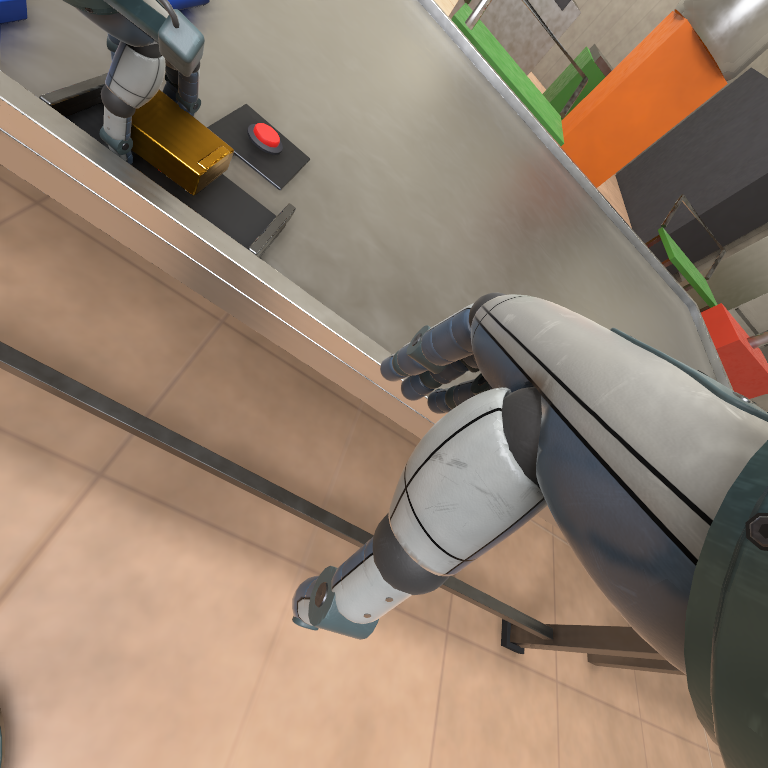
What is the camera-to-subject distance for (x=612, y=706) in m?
1.678

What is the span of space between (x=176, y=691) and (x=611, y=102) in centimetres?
461.0

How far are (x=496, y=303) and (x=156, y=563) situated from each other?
1142 mm

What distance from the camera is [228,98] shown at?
0.491 m

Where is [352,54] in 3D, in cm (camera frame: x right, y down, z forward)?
(-6.2, -65.2, 76.8)

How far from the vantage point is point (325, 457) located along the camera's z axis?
1367mm

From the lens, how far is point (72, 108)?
0.339 m

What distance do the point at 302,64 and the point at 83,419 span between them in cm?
96.1

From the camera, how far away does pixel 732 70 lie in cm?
295.5

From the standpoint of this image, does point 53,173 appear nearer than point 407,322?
Yes

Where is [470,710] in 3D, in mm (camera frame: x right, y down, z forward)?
(287, 1084, 1289)

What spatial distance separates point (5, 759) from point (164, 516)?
0.475 meters

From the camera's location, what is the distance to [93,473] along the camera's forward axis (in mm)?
967

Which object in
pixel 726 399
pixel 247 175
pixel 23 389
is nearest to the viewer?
pixel 726 399

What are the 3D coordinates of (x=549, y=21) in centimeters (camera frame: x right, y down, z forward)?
(163.9, -359.1, 384.5)

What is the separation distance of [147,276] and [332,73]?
913 mm

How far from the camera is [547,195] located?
3.835 ft

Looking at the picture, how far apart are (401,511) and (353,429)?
1.406 meters

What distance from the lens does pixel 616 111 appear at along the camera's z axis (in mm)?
3338

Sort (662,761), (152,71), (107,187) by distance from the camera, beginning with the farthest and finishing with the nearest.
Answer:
(662,761), (107,187), (152,71)

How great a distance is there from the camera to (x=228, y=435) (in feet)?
3.941

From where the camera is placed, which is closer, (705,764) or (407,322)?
(407,322)

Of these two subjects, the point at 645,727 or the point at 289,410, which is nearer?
the point at 289,410
